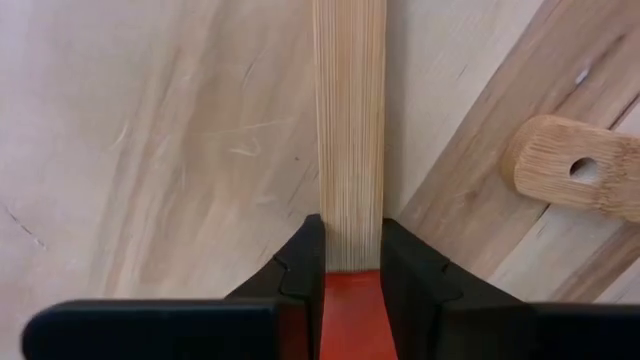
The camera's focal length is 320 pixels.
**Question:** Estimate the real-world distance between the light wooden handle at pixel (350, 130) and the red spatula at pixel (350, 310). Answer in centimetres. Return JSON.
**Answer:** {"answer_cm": 5.5}

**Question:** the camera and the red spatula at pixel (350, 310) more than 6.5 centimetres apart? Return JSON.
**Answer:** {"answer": true}

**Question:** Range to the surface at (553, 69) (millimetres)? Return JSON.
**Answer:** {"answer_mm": 76}

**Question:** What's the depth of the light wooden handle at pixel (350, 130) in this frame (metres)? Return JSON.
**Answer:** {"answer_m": 0.080}

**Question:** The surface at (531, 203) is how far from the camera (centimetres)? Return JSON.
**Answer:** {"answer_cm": 9.2}

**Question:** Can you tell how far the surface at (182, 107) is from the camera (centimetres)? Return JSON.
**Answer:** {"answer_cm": 7.7}

